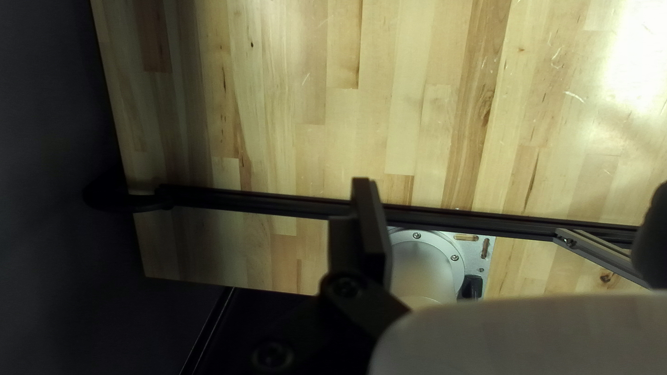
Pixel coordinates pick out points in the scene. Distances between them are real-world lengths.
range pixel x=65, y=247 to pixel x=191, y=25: 0.297 metres
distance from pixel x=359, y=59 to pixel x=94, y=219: 0.391 metres
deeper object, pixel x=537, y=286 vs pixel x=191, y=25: Pixel x=537, y=286
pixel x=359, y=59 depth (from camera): 0.507 metres
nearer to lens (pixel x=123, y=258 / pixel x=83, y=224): Pixel x=83, y=224
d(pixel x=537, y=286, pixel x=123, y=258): 0.561 metres
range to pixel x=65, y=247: 0.549 metres
